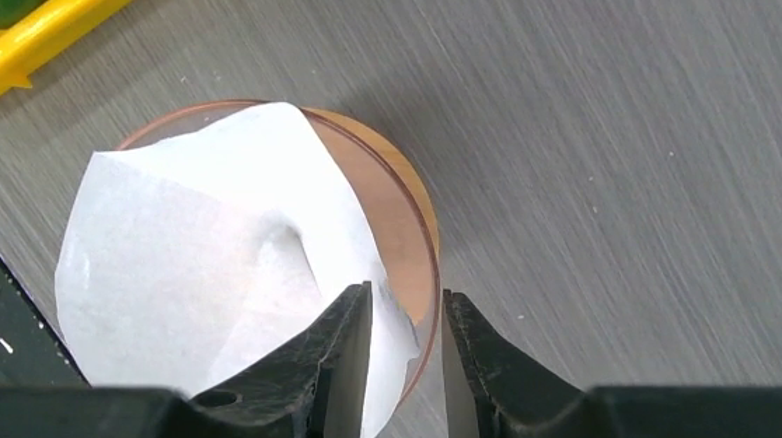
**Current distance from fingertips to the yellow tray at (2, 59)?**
28.3 cm

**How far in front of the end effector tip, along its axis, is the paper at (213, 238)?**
1.3 cm

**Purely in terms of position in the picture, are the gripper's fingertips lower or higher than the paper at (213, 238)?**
lower

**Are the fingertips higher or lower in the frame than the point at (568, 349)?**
higher

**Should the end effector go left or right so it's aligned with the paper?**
left

